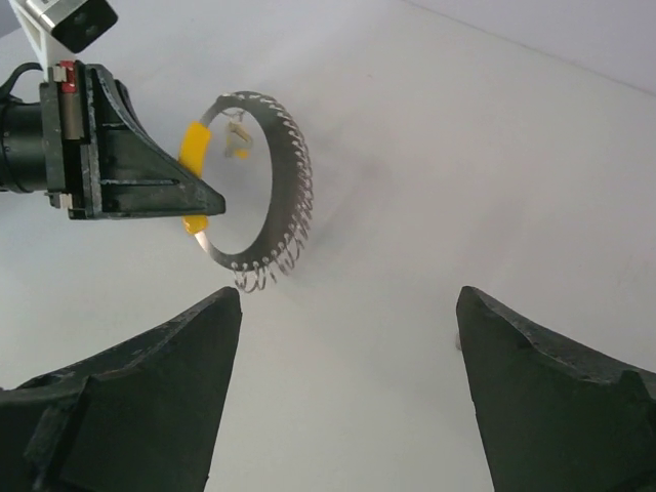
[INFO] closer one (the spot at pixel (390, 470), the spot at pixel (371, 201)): The spot at pixel (390, 470)
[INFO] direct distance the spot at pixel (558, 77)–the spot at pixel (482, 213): 25.1 centimeters
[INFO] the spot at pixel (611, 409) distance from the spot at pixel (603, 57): 61.0 centimeters
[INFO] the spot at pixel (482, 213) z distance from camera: 42.8 centimeters
